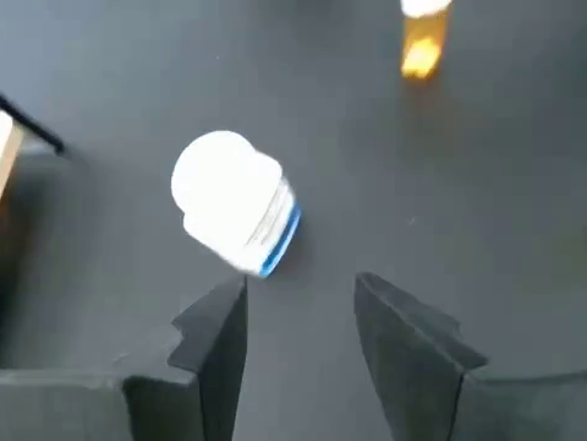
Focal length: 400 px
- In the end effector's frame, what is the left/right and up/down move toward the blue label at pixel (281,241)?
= right 0.1 cm, then down 3.1 cm
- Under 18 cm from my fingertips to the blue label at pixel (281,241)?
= yes
